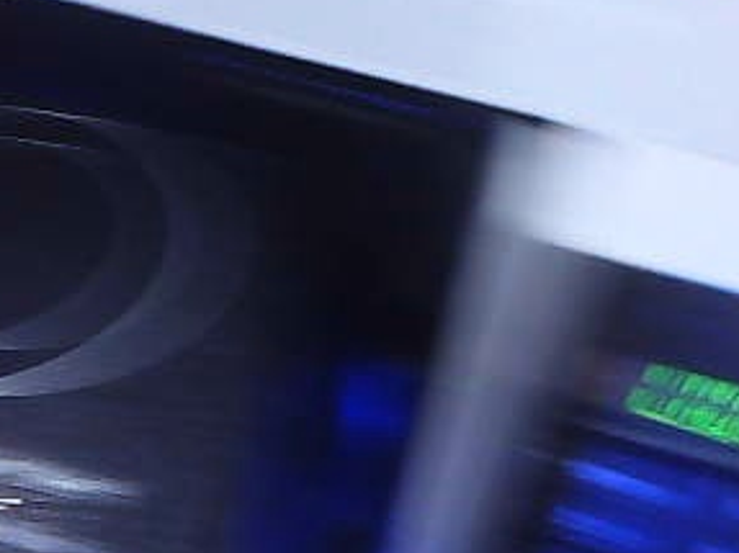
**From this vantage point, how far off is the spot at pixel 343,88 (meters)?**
0.206 meters

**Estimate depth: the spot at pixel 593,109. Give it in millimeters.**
200 millimeters

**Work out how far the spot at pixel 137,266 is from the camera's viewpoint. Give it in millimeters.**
456 millimeters

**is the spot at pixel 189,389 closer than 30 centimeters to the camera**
no

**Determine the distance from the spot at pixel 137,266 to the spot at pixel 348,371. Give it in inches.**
8.4 inches

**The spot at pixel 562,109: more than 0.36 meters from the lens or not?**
no

